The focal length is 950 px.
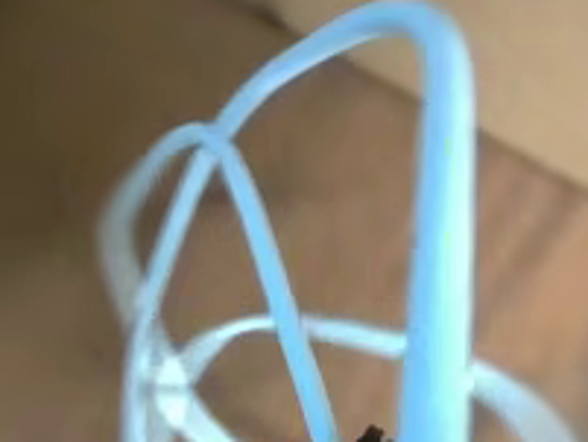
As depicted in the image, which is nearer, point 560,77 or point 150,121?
point 560,77

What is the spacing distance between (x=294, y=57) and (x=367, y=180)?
0.120 feet

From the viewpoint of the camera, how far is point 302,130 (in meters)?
0.245

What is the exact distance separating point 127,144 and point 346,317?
0.071 meters

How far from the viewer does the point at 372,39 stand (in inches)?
9.41

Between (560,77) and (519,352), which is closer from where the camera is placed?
(560,77)

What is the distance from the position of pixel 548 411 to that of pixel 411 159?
0.234 feet

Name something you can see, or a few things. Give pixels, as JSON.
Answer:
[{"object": "white cable", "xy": [422, 244]}]

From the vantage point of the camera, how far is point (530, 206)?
0.794 ft

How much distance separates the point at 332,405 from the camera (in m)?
0.229

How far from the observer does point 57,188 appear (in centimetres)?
24.1

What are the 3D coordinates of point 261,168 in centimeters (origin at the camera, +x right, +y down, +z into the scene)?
(-0.8, -1.4, 24.3)

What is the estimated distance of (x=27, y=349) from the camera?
0.234 m

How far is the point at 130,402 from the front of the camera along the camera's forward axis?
0.231 m

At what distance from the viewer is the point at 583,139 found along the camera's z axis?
0.738 ft

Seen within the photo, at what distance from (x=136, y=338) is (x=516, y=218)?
10.0cm

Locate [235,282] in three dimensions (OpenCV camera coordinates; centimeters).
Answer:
(-1.4, 1.5, 23.7)
